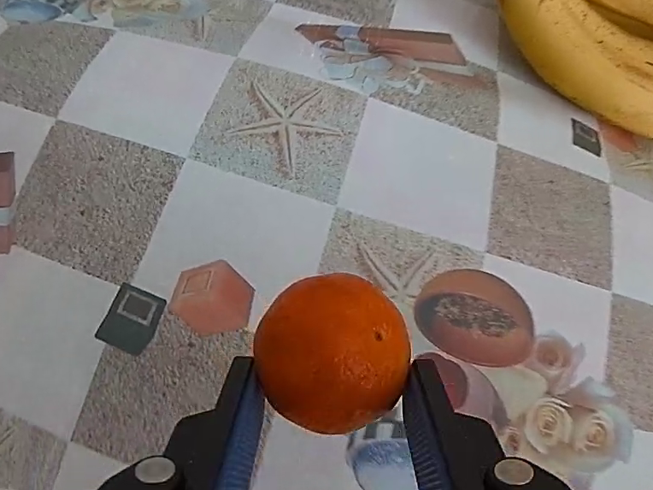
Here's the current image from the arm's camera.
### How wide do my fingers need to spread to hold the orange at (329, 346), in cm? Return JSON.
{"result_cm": 3.4}

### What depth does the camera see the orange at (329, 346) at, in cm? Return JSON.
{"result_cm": 10.5}

